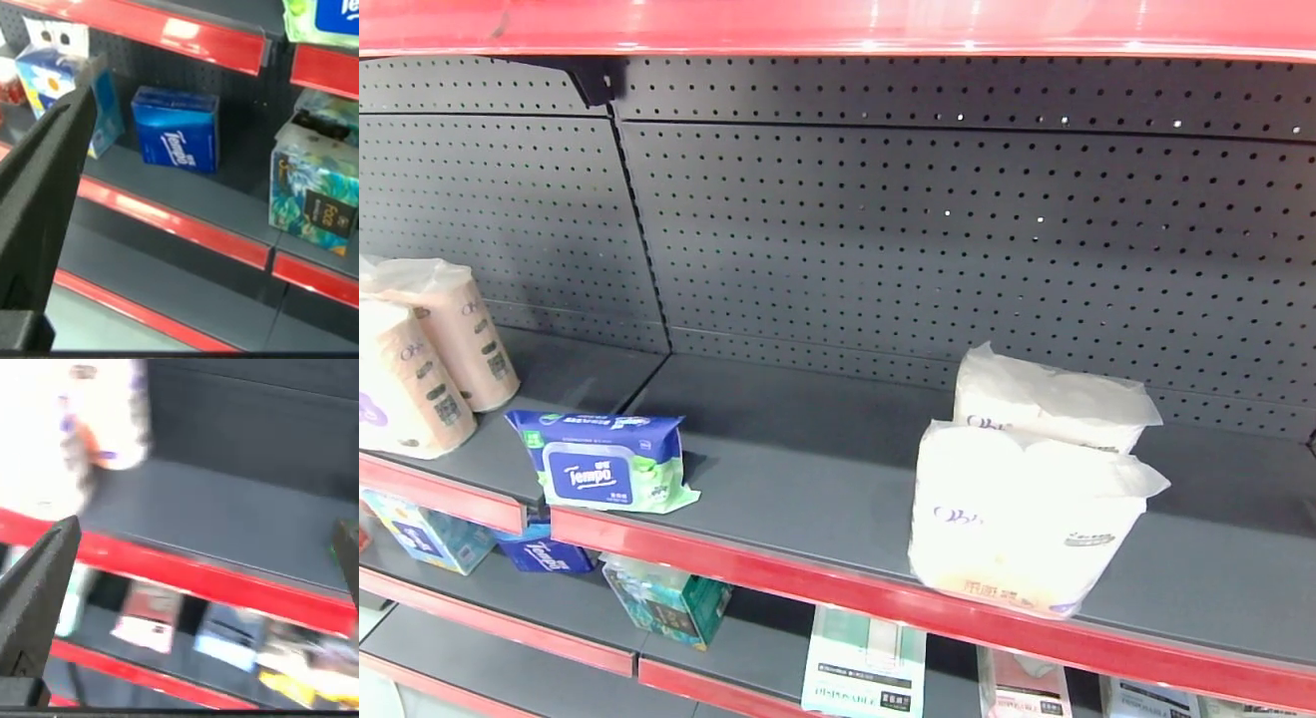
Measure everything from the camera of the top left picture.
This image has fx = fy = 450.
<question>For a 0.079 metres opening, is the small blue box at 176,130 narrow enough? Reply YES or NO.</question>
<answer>NO</answer>
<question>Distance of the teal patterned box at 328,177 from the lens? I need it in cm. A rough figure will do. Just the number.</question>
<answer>60</answer>
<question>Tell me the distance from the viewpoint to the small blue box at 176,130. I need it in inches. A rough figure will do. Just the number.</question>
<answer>30</answer>
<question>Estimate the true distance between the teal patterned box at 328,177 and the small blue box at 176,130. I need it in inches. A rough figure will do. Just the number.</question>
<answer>11</answer>
